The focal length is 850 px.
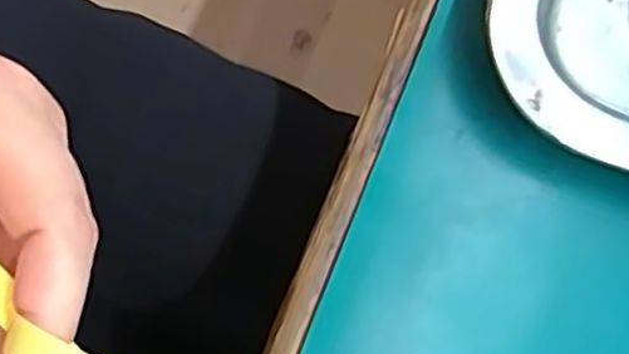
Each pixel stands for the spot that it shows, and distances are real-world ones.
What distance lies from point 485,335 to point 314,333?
0.045 m

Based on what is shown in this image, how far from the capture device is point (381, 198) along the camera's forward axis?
24.3cm

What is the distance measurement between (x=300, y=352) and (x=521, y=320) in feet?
0.194

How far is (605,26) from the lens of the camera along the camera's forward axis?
25.3 cm

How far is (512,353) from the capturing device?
9.20 inches

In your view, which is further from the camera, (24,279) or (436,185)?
(436,185)

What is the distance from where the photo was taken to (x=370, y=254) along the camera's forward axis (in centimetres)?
24.0

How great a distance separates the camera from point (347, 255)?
241mm

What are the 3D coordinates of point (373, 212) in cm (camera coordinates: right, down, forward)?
(1.6, 1.0, 24.3)

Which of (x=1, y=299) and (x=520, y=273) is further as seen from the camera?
(x=520, y=273)

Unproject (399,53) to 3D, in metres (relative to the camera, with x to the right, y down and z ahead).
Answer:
(0.025, -0.036, 0.252)

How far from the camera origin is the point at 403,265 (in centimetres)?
23.9

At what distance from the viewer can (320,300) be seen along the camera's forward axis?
23.8cm

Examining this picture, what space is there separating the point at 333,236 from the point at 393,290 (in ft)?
0.072

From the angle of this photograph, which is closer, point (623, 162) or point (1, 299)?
point (1, 299)

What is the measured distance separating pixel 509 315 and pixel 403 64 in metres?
0.076

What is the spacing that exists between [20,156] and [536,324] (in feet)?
0.459

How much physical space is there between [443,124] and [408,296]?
0.049 meters

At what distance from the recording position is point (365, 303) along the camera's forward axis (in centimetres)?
23.7

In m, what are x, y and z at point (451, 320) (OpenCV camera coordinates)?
(0.036, 0.038, 0.236)

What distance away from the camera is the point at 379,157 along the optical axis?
245mm
